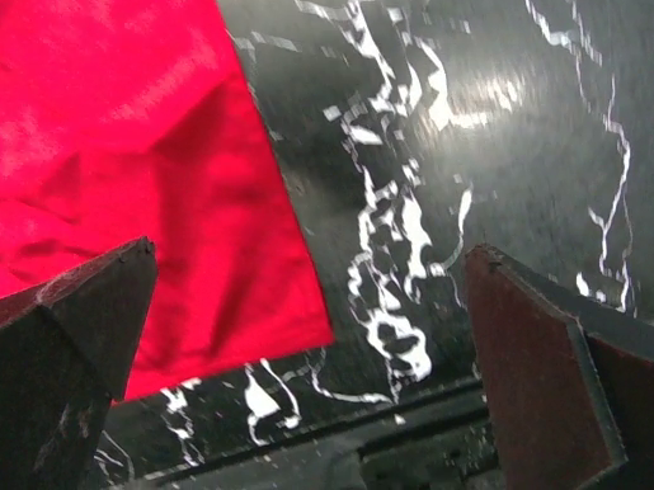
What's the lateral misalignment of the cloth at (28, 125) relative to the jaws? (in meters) Left 0.119 meters
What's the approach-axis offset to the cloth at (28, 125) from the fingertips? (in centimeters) 8.8 centimeters
